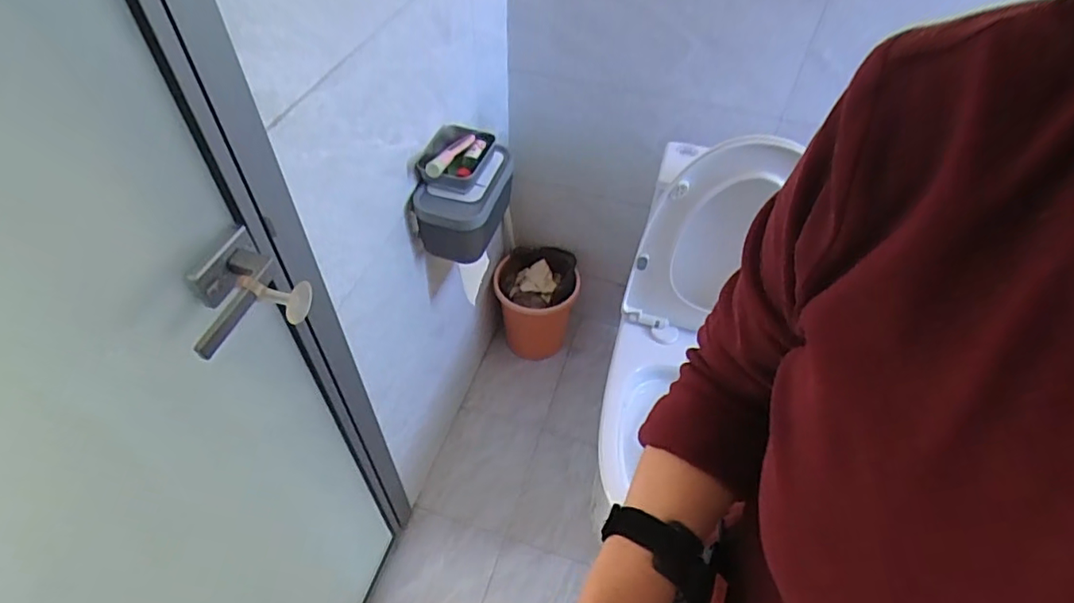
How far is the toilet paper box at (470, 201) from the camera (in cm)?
102.1
